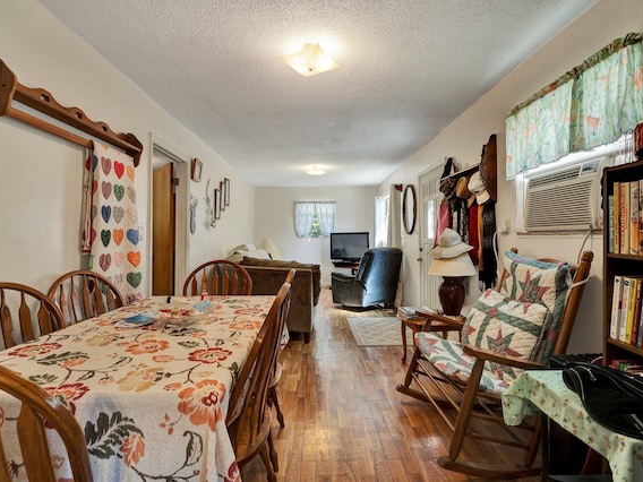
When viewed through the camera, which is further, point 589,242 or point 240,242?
point 240,242

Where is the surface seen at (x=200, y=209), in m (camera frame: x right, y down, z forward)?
(-1.39, -0.36, 3.84)

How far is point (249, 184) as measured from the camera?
6764 mm

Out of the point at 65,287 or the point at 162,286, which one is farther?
the point at 162,286

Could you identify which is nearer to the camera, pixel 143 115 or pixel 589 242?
pixel 589 242

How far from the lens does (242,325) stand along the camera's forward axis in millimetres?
1414

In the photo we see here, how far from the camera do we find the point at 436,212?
3.71 metres

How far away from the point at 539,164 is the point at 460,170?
3.82 ft

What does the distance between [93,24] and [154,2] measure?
1.43ft

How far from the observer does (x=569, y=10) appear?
1649 millimetres

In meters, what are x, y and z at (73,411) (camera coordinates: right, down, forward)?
(-0.58, 0.40, 0.78)

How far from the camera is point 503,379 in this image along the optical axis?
5.80 feet

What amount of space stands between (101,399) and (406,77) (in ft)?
7.96

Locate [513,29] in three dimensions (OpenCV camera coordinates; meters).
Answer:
(1.03, -1.13, 1.79)

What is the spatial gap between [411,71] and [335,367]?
2.34 metres

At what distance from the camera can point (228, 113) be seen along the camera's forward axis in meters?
3.00

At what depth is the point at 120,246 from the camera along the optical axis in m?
2.12

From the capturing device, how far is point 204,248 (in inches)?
156

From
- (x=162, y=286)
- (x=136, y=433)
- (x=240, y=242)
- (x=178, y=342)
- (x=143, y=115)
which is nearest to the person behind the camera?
(x=136, y=433)

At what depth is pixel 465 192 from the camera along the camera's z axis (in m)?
2.81

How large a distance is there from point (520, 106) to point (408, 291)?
10.7 ft

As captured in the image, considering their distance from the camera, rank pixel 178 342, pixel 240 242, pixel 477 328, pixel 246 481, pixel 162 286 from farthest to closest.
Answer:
1. pixel 240 242
2. pixel 162 286
3. pixel 477 328
4. pixel 246 481
5. pixel 178 342

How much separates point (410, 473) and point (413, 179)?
368 centimetres
